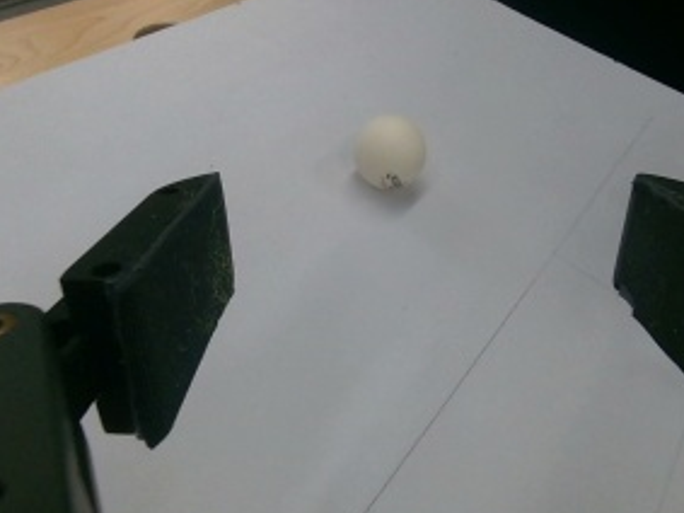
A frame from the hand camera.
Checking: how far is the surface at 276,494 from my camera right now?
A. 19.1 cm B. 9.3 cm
A

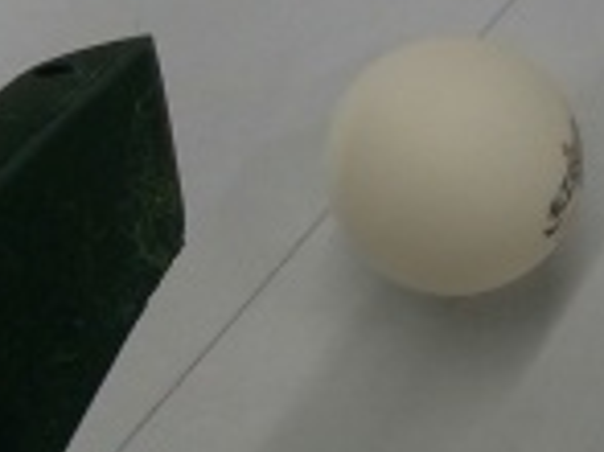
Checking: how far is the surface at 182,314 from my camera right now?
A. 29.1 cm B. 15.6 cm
B

